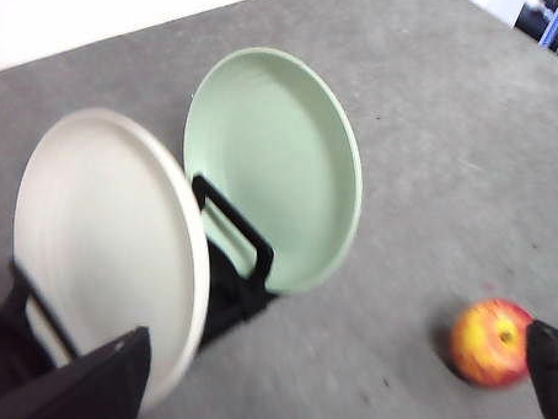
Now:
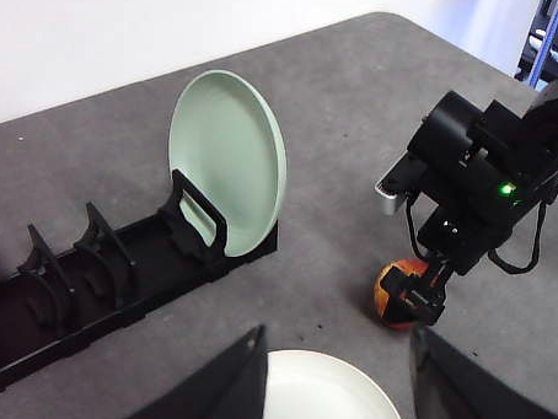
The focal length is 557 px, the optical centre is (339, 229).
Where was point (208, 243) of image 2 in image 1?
[242, 274]
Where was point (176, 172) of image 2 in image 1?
[199, 179]
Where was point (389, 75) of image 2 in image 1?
[417, 42]
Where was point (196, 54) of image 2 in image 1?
[189, 3]
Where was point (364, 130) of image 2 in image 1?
[399, 113]
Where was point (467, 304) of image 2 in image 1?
hidden
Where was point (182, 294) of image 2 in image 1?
[211, 339]
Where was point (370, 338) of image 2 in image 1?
[446, 395]
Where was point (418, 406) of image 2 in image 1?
on the gripper
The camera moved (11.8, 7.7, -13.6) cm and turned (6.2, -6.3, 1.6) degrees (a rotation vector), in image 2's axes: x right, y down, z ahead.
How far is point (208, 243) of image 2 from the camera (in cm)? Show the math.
Match in image 1: (242, 274)
Lens distortion: small
With the camera's turn undone = (242, 274) rotated by (-6.2, 6.3, -1.6) degrees = (305, 336)
Disparity in x = 305 − 208 = 97 px
Pixels from centre = 305 − 339 = -34 px
Depth = (focal length × move right − pixels from centre × move ahead) / disparity = (557 × 11.8 − (-34) × (-13.6)) / 97 = (6572.6 − 462.4) / 97 = 6110.2 / 97 = 63.0 cm
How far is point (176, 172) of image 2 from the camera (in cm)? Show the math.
Match in image 1: (199, 179)
Lens distortion: small
With the camera's turn undone = (199, 179) rotated by (-6.2, 6.3, -1.6) degrees = (263, 243)
Disparity in x = 263 − 176 = 87 px
Pixels from centre = 263 − 339 = -76 px
Depth = (focal length × move right − pixels from centre × move ahead) / disparity = (557 × 11.8 − (-76) × (-13.6)) / 87 = (6572.6 − 1033.6) / 87 = 5539 / 87 = 63.7 cm
